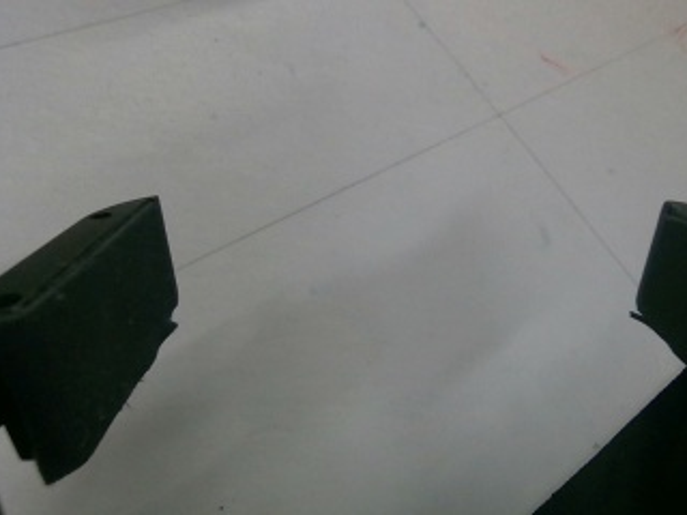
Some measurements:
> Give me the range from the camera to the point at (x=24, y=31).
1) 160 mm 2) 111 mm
1
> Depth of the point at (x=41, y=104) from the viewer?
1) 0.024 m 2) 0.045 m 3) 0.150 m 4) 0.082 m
3
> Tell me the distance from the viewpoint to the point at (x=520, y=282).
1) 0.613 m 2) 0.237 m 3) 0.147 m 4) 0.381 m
3
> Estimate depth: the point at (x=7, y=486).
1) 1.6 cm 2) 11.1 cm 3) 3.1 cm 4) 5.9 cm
2
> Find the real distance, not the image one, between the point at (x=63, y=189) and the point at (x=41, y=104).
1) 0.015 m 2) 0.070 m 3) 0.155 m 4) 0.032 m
4
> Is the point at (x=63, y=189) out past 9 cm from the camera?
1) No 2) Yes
2
